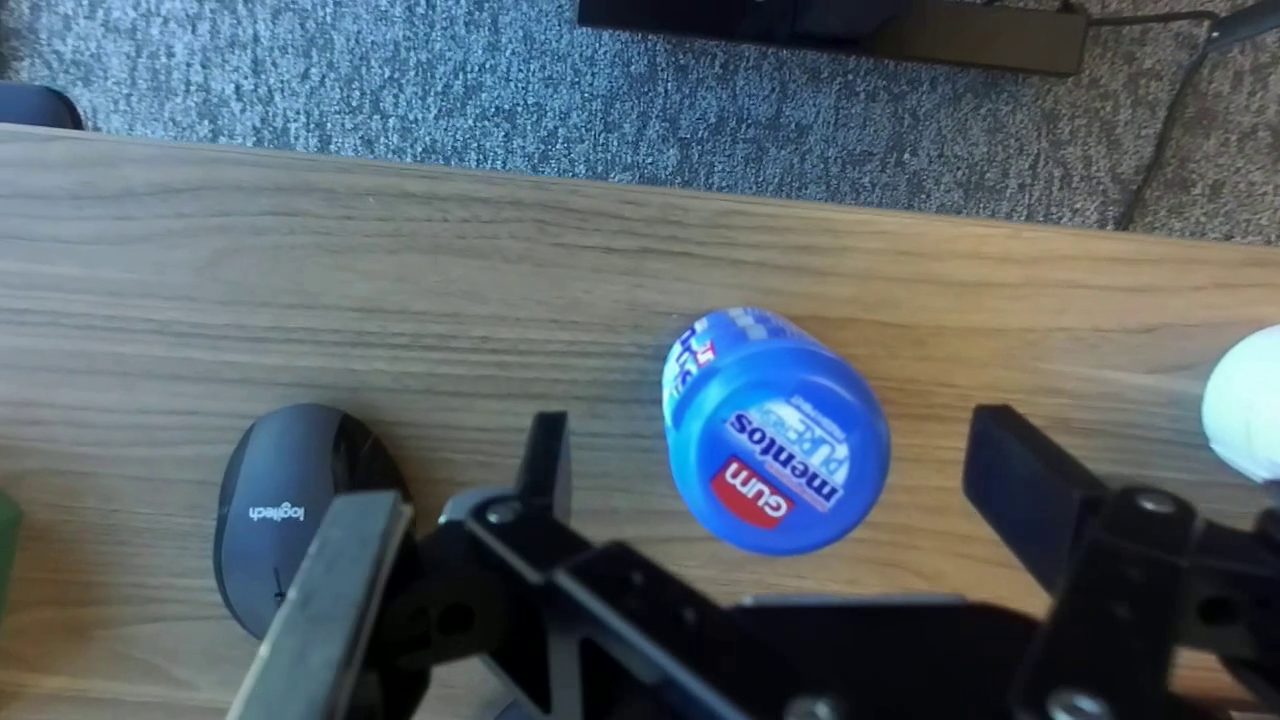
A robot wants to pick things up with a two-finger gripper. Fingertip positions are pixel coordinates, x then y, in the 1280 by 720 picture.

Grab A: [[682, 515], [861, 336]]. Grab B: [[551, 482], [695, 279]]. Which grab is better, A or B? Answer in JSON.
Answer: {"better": "A", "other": "slips"}

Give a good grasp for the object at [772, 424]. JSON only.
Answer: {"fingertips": [[645, 485], [891, 364]]}

